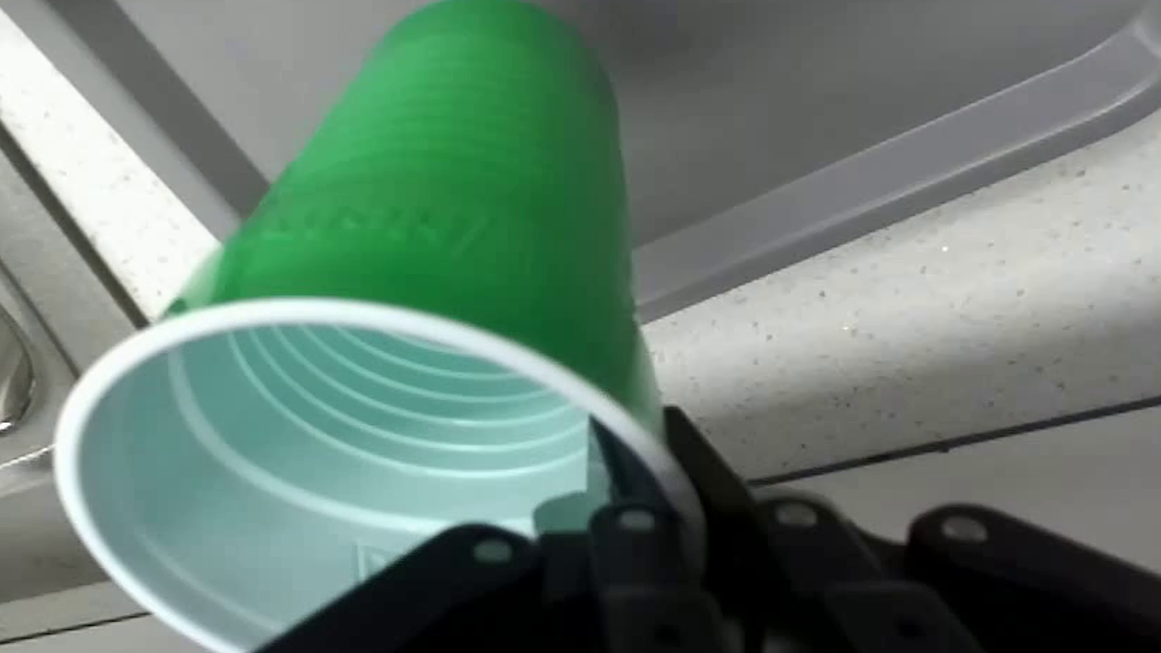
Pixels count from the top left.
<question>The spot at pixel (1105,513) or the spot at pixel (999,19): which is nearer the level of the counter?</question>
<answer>The spot at pixel (999,19)</answer>
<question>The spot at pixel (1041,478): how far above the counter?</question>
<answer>2.3 cm</answer>
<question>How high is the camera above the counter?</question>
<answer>28.1 cm</answer>
